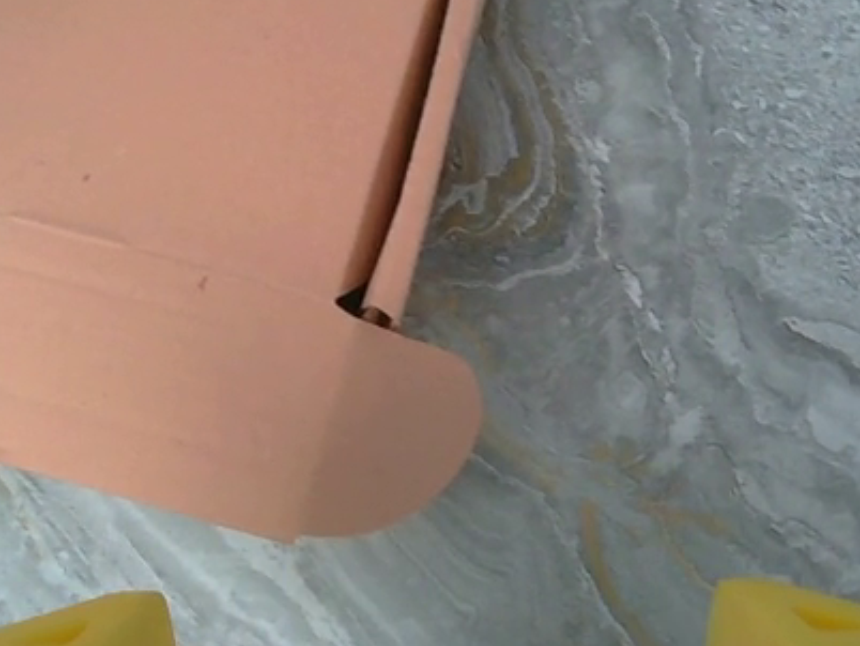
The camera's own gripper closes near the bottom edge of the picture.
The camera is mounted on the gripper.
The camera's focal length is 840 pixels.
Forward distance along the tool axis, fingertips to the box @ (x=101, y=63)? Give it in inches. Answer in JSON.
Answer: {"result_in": 3.5}
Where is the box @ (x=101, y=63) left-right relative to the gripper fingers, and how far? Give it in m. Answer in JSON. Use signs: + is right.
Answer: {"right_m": -0.061}
